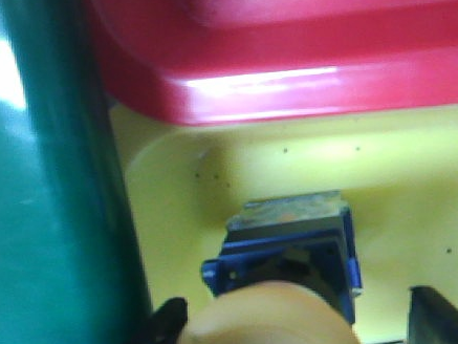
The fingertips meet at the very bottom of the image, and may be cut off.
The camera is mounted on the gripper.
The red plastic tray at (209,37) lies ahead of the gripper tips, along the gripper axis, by 2 in.
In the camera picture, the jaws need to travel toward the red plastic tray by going up.
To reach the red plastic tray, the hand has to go left.
